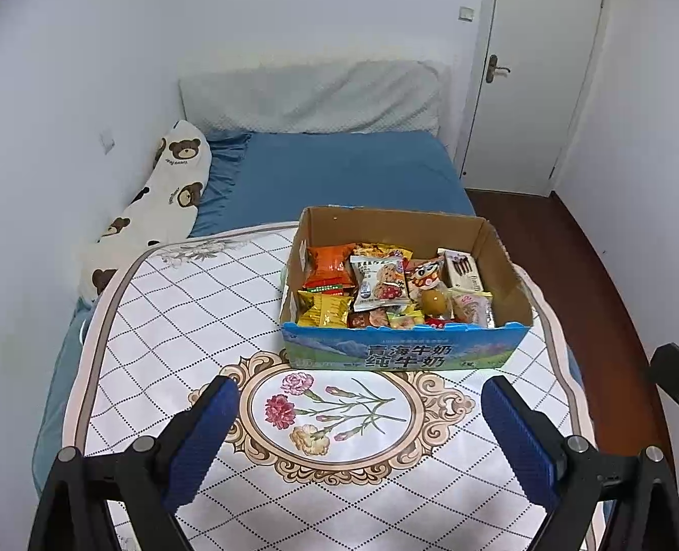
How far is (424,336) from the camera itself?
368mm

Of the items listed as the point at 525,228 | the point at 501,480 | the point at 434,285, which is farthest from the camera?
the point at 525,228

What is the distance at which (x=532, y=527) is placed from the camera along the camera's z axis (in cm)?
25.7

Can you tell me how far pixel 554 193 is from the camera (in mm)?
2033

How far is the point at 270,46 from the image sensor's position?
1352mm

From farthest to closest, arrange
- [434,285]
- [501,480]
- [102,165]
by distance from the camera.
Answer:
[102,165]
[434,285]
[501,480]

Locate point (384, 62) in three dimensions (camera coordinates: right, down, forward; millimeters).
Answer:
(227, -1174, 1413)

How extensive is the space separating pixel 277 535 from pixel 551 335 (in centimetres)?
56.6

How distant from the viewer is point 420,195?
130.4cm

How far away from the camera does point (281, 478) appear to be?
1.141ft

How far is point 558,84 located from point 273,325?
2219 mm

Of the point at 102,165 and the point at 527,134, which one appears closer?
the point at 102,165

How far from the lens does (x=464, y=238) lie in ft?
1.85

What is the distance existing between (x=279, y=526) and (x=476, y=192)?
227.3 centimetres

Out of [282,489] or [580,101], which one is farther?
[580,101]

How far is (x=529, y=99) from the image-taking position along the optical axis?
1519 mm

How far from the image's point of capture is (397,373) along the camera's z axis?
1.451ft

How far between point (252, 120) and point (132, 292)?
1.49m

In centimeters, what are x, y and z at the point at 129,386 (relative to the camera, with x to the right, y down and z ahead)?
(-32.9, 16.6, 38.2)

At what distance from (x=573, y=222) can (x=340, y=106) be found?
6.098ft

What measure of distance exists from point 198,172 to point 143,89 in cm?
58.3

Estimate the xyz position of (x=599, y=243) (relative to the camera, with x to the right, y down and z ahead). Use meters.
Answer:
(1.755, -0.243, 1.570)
